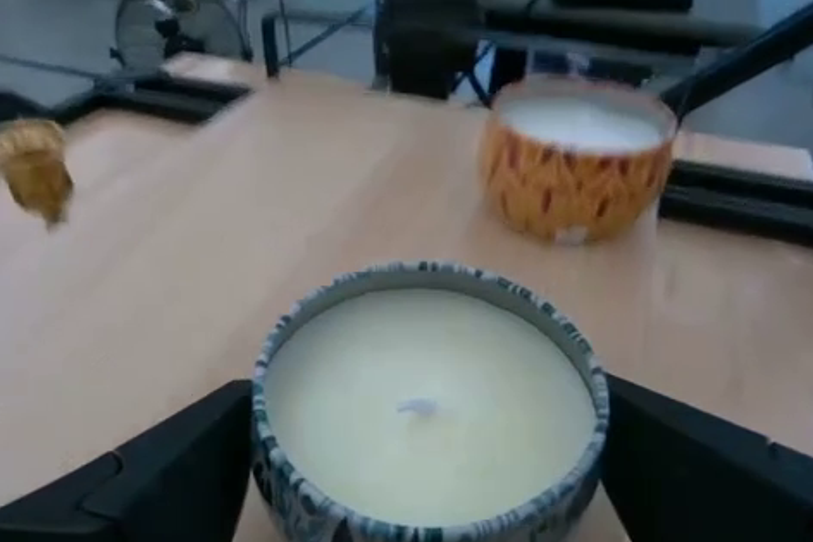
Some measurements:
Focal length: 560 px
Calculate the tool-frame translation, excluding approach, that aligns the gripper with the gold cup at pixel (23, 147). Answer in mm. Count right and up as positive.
-152, 36
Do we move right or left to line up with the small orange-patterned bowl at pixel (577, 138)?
right
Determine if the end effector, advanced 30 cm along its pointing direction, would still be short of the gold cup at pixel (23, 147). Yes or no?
No
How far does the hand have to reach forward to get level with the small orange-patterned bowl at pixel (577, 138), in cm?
9.3
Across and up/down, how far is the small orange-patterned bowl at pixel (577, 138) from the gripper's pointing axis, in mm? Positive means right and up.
60, 42
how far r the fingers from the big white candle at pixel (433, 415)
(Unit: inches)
0.4
